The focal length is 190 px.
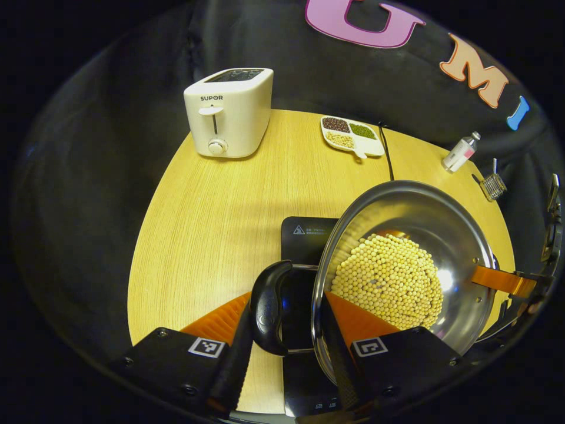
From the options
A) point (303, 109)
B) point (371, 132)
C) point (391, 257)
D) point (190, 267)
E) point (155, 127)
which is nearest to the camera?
point (391, 257)

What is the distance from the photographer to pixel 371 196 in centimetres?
15.3

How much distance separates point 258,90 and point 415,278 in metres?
0.354

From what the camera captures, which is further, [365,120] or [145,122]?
[365,120]

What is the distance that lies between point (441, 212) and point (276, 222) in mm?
227

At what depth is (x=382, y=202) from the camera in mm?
166

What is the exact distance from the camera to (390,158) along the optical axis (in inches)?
15.66

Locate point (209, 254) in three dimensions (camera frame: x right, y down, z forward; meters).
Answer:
(-0.098, 0.065, 0.235)

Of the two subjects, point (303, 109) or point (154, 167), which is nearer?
point (154, 167)

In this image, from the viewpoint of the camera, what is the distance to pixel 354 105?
1.531ft

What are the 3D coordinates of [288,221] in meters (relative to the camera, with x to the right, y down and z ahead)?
(0.007, 0.013, 0.223)

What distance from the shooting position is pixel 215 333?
7.7 cm

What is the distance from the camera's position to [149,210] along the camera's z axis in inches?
10.14

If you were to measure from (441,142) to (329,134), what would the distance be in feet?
1.805

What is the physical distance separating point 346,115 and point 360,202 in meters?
0.516

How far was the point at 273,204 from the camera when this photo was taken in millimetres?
288

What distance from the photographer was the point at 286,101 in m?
0.485
